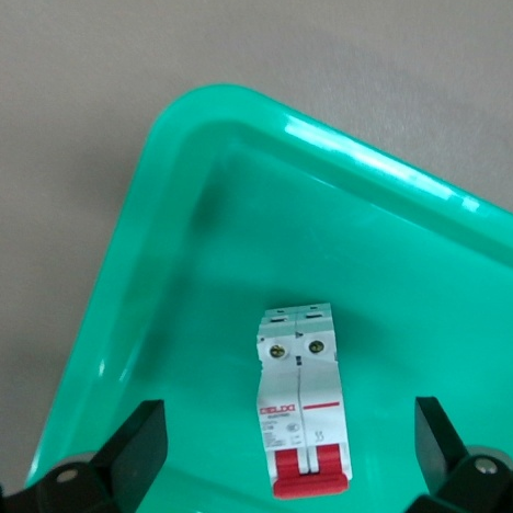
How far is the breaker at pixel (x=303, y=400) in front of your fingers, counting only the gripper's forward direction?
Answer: 0.3 in.
